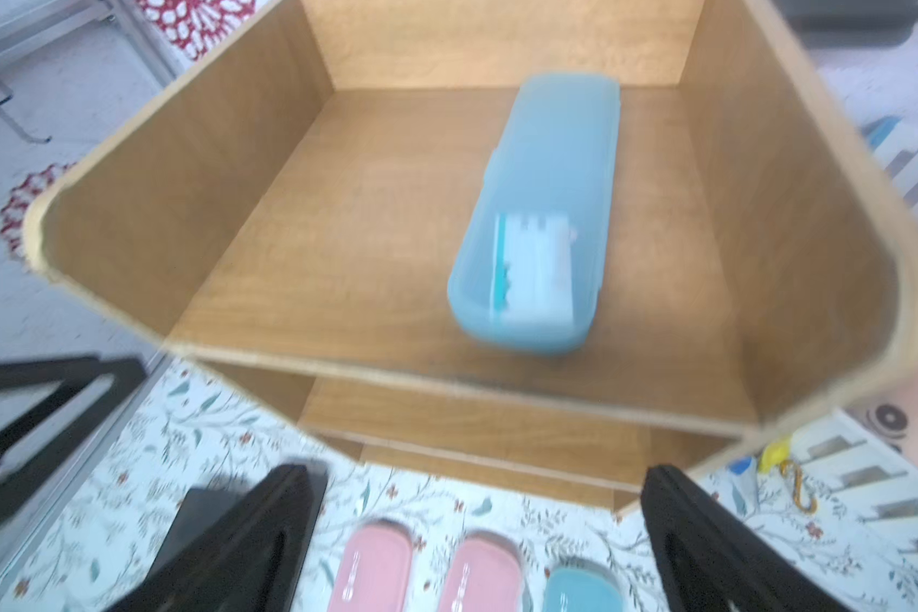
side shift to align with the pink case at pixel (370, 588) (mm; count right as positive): -118
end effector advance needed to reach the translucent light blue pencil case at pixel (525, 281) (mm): 96
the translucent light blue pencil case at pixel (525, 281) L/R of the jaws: right
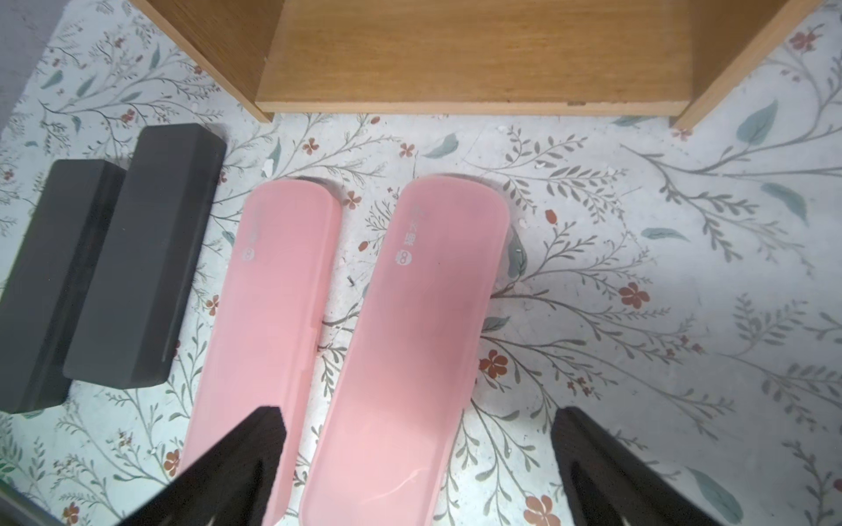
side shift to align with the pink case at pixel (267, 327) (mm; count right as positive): -105
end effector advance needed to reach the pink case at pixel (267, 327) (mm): 100
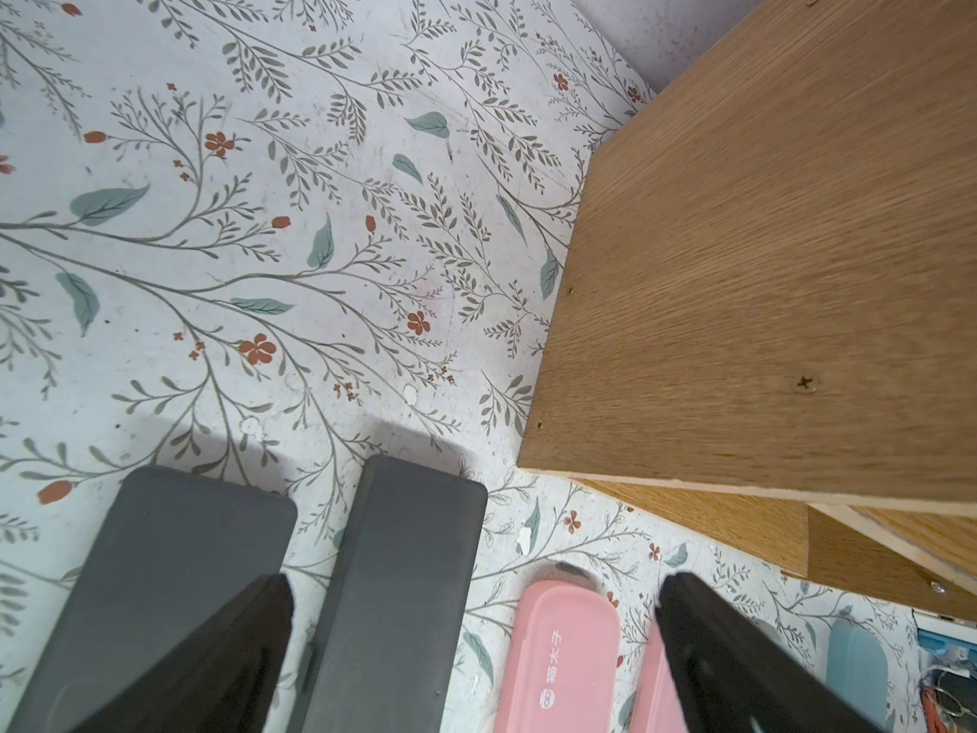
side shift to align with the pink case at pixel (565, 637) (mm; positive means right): 48
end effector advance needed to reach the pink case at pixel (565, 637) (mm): 89
